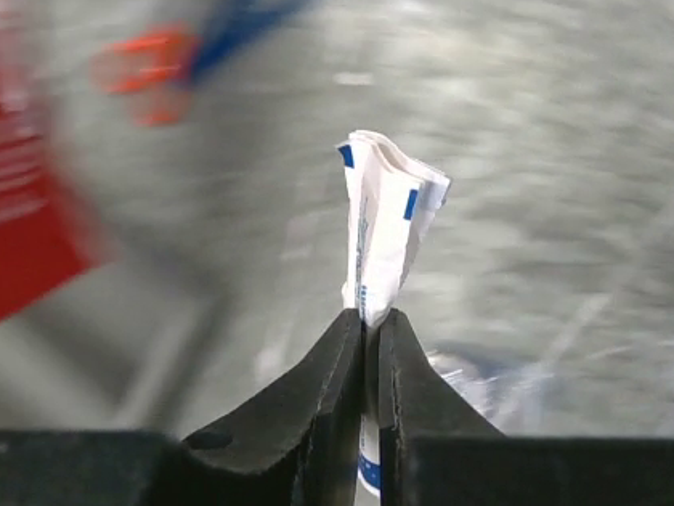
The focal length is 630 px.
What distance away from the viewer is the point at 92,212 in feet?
1.126

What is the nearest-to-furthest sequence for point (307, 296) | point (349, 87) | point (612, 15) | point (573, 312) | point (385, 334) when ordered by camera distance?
point (385, 334) → point (612, 15) → point (573, 312) → point (349, 87) → point (307, 296)

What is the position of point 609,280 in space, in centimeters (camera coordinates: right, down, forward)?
(11.0, 1.1, 24.6)

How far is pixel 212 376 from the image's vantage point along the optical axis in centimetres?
32.9

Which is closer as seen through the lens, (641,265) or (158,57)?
(641,265)

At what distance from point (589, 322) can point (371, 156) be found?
6.56 inches

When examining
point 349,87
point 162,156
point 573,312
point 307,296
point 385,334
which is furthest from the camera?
point 162,156

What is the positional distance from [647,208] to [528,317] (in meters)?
0.065

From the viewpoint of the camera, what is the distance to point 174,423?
0.343 meters

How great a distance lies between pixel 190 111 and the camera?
1.023ft

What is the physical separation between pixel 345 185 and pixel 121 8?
146 millimetres

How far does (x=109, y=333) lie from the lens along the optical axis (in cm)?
35.0

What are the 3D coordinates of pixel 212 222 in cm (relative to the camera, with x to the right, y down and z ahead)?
(-6.0, -1.5, 31.6)

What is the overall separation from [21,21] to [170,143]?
0.360 ft

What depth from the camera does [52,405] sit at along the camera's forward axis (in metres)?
0.375

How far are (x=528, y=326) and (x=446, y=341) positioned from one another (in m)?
0.037

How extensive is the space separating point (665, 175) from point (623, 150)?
0.019 metres

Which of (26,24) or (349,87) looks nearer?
(349,87)

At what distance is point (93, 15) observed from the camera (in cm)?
32.6

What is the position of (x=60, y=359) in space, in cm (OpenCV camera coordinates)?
(-15.4, 5.9, 36.7)

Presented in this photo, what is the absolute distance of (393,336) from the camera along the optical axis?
121 mm

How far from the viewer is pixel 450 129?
0.864 ft
